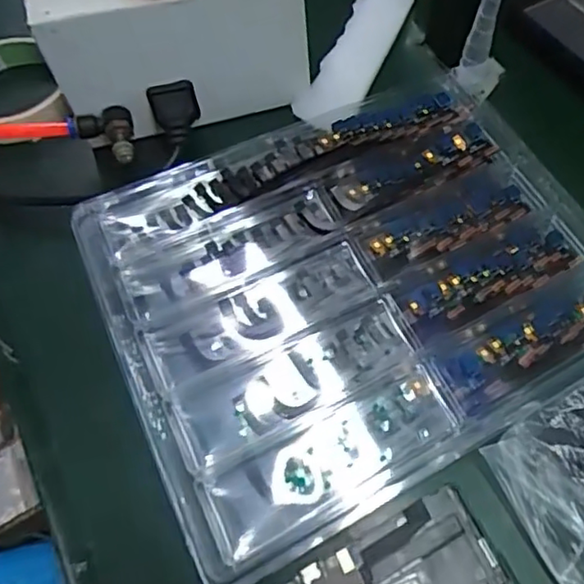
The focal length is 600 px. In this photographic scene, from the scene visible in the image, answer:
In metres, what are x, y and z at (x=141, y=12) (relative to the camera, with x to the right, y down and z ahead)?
(-0.084, -0.160, 0.345)

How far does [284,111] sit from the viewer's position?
439 mm

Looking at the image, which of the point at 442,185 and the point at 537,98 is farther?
the point at 537,98

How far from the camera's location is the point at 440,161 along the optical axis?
0.377 metres

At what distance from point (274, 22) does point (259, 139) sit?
74 millimetres

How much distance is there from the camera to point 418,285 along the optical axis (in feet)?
1.110

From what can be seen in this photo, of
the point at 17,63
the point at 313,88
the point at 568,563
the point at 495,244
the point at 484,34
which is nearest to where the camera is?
the point at 568,563

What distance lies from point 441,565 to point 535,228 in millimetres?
192

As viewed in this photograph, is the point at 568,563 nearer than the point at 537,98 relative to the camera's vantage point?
Yes

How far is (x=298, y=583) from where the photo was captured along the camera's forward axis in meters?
0.272

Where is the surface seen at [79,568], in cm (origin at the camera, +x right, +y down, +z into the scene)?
(-9.4, 12.4, 31.1)

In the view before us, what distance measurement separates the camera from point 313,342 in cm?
32.7

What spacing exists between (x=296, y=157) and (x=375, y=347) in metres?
0.134

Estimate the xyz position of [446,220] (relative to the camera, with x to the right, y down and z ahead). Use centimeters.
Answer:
(9.6, -4.5, 36.0)

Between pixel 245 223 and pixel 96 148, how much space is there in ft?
0.442

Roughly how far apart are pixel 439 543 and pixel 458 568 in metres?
0.012

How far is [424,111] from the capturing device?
0.391 metres

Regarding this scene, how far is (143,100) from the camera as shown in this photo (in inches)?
15.92

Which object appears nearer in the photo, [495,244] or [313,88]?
[495,244]

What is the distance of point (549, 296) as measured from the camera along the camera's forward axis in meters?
0.334

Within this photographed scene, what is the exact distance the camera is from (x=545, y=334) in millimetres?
329

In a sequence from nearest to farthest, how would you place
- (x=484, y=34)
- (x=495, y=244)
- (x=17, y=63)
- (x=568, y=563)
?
(x=568, y=563)
(x=495, y=244)
(x=484, y=34)
(x=17, y=63)

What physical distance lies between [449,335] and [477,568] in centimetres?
11.1
